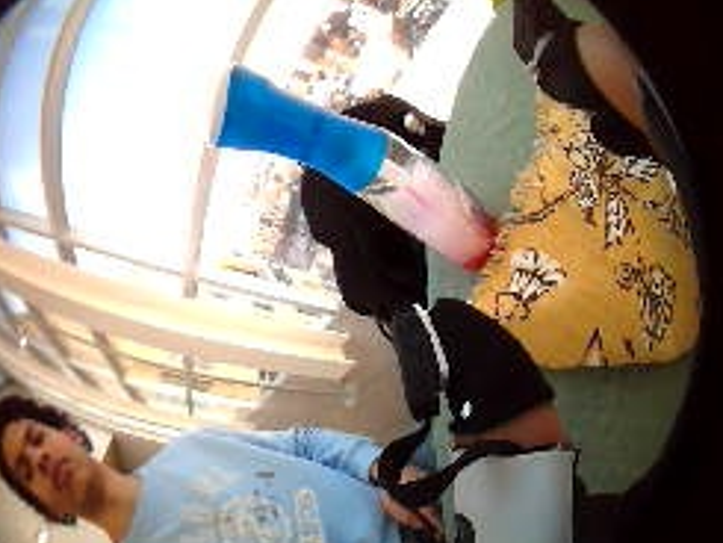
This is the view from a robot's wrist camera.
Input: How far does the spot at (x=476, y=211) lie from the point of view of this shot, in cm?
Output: 17.8
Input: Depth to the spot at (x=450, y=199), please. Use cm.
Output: 16.5
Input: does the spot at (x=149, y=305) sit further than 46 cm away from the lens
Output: yes
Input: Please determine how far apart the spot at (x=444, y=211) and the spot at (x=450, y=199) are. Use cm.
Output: 1.1
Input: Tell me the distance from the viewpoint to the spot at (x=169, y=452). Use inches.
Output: 10.4
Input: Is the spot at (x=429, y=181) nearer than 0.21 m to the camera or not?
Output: yes
